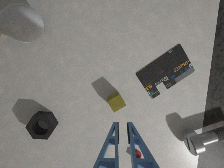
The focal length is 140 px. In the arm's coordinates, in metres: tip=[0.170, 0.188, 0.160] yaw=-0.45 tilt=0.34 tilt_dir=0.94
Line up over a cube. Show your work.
Cube: pixel (115, 101)
Where the gripper would land: (117, 104)
Gap right in the picture ≈ -0.002 m
Gap up in the picture ≈ 0.004 m
Picture right, in the arm's axes = (cos(yaw), sin(yaw)) = (cos(-0.45), sin(-0.45)) = (0.900, -0.435)
Picture up, in the arm's axes = (-sin(yaw), cos(yaw)) = (0.435, 0.900)
Move = gap right × picture right + gap up × picture up = -0.002 × (0.900, -0.435) + 0.004 × (0.435, 0.900) = (0.000, 0.004) m
New position = tip + move = (0.170, 0.188) + (0.000, 0.004) = (0.170, 0.192) m
Length of the move = √(0.000² + 0.004²) = 0.004 m
Lined up to begin with (within 0.02 m)? 0.004 < 0.02, so yes
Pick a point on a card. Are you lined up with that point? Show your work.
Card: pixel (165, 71)
Where the gripper would land: (117, 104)
Gap right in the picture ≈ 0.082 m
Gap up in the picture ≈ 0.049 m
Picture right, in the arm's axes = (cos(yaw), sin(yaw)) = (cos(-0.45), sin(-0.45)) = (0.900, -0.435)
Picture up, in the arm's axes = (-sin(yaw), cos(yaw)) = (0.435, 0.900)
Move = gap right × picture right + gap up × picture up = 0.082 × (0.900, -0.435) + 0.049 × (0.435, 0.900) = (0.095, 0.008) m
New position = tip + move = (0.170, 0.188) + (0.095, 0.008) = (0.265, 0.196) m
Length of the move = √(0.095² + 0.008²) = 0.095 m
Lined up (within 0.02 m)? 0.095 ≥ 0.02, so no
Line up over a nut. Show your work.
Nut: pixel (38, 130)
Where the gripper would land: (117, 104)
Gap right in the picture ≈ -0.127 m
Gap up in the picture ≈ -0.047 m
Picture right, in the arm's axes = (cos(yaw), sin(yaw)) = (cos(-0.45), sin(-0.45)) = (0.900, -0.435)
Picture up, in the arm's axes = (-sin(yaw), cos(yaw)) = (0.435, 0.900)
Move = gap right × picture right + gap up × picture up = -0.127 × (0.900, -0.435) + (-0.047) × (0.435, 0.900) = (-0.135, 0.013) m
New position = tip + move = (0.170, 0.188) + (-0.135, 0.013) = (0.035, 0.201) m
Length of the move = √((-0.135)² + 0.013²) = 0.136 m
Lined up to begin with (within 0.02 m)? 0.136 ≥ 0.02, so no
